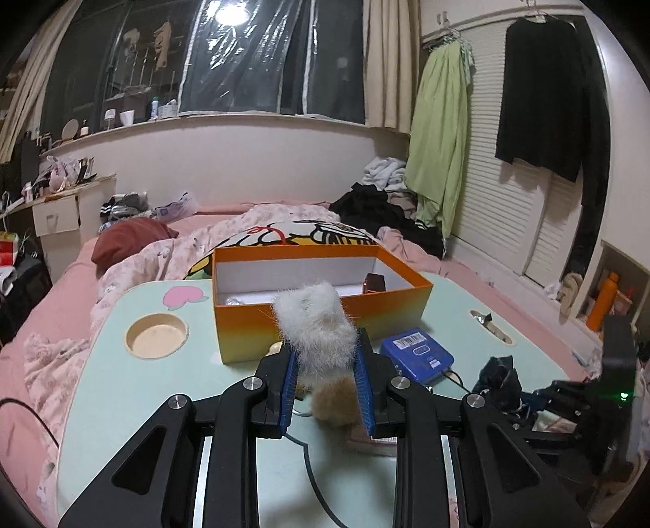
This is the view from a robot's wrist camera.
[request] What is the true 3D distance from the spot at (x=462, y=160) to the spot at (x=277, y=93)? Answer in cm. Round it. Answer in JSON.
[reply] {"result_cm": 109}
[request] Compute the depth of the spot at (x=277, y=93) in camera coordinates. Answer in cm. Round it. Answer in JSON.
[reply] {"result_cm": 118}
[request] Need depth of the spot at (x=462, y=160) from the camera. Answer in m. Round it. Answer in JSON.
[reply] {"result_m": 0.98}
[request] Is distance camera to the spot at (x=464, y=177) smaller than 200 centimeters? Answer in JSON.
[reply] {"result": true}
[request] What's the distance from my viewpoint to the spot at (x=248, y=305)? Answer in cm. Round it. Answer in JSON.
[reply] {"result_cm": 19}
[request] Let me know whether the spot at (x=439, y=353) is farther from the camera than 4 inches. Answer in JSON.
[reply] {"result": true}
